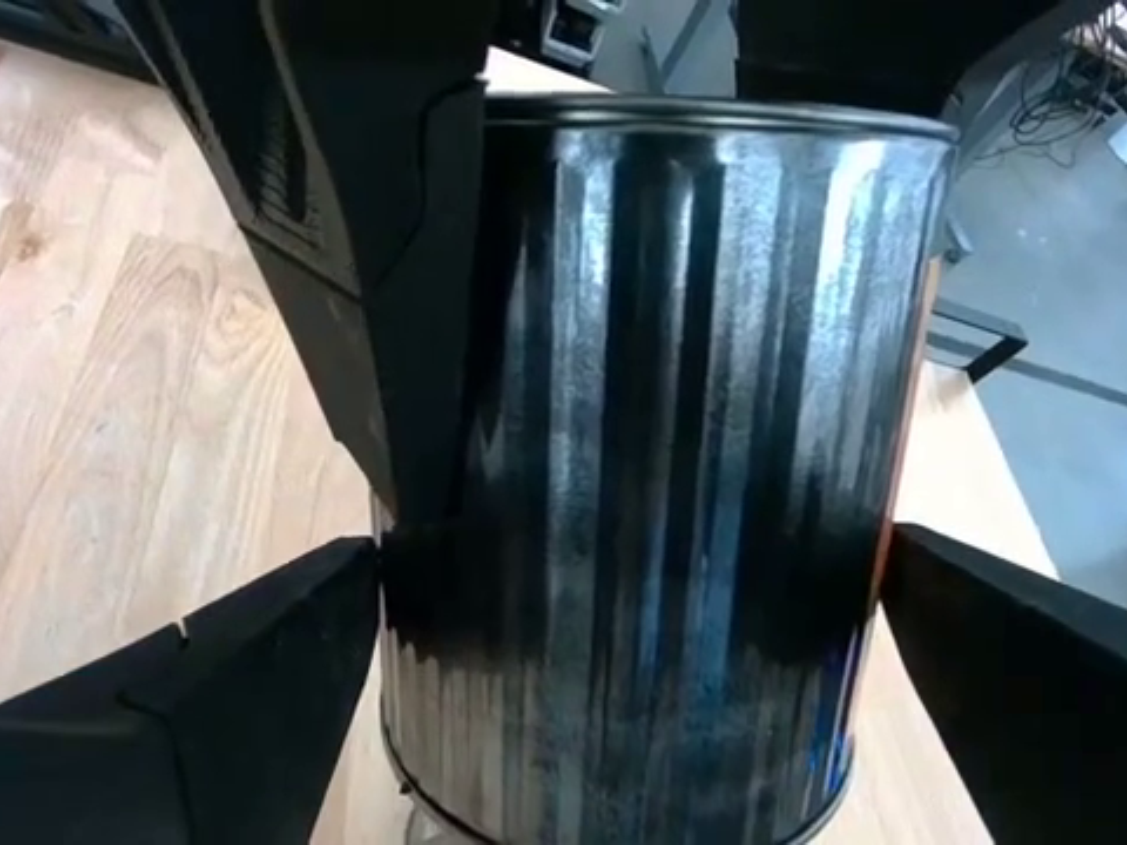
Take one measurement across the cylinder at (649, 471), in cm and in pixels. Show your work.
Physical span ≈ 5.2 cm
Endpoints: (462, 440), (889, 511)
Span in the image = √((889 − 462)² + (511 − 440)²) = 433 px
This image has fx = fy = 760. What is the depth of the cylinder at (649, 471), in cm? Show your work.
Depth = focal length × physical span / span in the image = 760 × 5.2 / 433 = 9.1 cm
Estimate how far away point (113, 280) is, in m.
0.389
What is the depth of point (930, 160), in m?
0.078
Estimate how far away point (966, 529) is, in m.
0.307
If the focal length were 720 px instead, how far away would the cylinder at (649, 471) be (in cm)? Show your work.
Depth = focal length × physical span / span in the image = 720 × 5.2 / 433 = 8.6 cm
